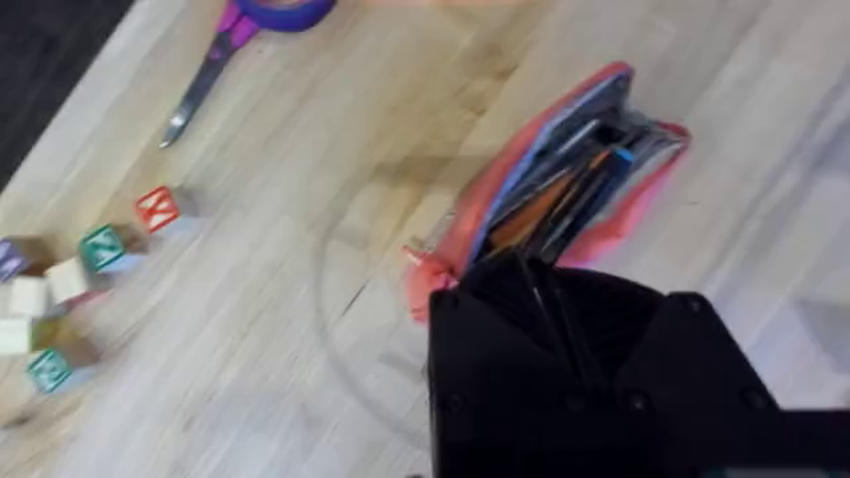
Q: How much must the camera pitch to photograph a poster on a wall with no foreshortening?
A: 84 deg.
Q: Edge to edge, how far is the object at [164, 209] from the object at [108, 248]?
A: 22 millimeters.
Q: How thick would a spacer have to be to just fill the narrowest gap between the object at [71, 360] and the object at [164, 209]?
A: 114 millimeters.
